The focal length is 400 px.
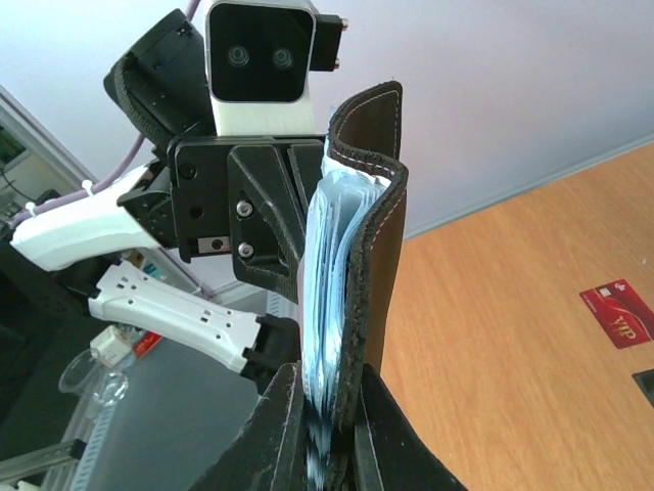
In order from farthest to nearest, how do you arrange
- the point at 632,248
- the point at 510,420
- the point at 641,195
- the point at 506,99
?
1. the point at 506,99
2. the point at 641,195
3. the point at 632,248
4. the point at 510,420

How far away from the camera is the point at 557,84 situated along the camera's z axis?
62.2 centimetres

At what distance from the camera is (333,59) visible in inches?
7.12

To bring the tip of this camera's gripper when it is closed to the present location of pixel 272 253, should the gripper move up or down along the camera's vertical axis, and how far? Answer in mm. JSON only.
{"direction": "up", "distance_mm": 29}

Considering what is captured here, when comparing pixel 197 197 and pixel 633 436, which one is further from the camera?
pixel 633 436

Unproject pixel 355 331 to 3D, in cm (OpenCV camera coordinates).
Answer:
(0.6, 1.7, 7.5)

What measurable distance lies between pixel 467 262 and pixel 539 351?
179mm

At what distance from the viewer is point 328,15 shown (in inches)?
6.79

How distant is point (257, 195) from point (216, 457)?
0.554 m

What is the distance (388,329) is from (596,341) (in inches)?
10.32

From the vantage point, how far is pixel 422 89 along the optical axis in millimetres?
622

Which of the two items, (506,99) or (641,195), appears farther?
(506,99)

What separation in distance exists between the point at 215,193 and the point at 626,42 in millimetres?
692

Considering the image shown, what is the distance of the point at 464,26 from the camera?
565 mm

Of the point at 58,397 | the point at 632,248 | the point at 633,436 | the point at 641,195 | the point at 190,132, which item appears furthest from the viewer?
the point at 58,397

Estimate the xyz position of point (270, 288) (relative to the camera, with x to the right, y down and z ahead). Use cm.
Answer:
(-2.3, 2.0, 17.4)

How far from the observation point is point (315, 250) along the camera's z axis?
87 mm

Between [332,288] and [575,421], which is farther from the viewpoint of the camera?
[575,421]

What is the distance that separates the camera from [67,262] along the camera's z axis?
1.309ft

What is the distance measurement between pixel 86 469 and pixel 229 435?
304 millimetres

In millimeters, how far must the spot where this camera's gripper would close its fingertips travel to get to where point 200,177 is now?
126

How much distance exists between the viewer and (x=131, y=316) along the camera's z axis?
459 mm

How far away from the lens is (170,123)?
9.81 inches

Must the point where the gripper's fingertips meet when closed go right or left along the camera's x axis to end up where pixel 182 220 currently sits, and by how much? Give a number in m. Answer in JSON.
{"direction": "left", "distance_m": 0.070}

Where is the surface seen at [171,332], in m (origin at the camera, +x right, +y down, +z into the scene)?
(-0.180, 0.106, 0.471)

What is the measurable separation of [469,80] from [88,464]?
0.907m

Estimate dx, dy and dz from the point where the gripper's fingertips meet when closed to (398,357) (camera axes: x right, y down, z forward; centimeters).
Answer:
(10.3, 12.8, 47.0)
